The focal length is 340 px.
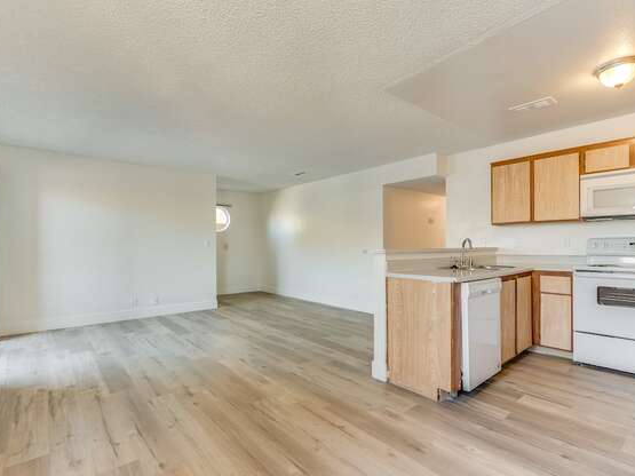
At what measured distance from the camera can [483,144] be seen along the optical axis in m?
4.36

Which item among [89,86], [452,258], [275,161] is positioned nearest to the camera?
[89,86]

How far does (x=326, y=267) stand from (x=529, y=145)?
3.91m

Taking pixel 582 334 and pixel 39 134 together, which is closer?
pixel 582 334

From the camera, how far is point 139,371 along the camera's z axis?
322cm

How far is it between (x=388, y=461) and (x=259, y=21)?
2.55 meters

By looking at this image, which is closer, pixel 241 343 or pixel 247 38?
pixel 247 38

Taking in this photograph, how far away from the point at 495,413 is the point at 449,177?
11.3 feet

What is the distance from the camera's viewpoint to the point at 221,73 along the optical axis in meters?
2.57

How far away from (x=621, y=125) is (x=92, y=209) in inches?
263

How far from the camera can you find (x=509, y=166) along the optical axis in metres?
4.02

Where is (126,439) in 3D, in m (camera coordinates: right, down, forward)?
(-1.15, 1.22, 2.10)

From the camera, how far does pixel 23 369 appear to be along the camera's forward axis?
3324 mm

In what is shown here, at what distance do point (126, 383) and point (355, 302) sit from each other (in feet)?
12.6

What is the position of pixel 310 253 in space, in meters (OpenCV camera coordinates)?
(-0.13, 0.32, 7.01)

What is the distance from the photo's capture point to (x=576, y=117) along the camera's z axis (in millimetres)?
3380

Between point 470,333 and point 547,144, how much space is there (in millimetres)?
2714

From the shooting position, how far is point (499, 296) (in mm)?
2907

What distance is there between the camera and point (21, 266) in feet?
15.2

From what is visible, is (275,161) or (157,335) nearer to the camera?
(157,335)

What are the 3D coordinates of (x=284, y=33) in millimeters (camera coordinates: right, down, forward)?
(-199, -1239, 2078)

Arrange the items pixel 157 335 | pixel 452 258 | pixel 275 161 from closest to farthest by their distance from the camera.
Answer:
pixel 452 258, pixel 157 335, pixel 275 161

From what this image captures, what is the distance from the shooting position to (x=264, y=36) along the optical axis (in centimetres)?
210
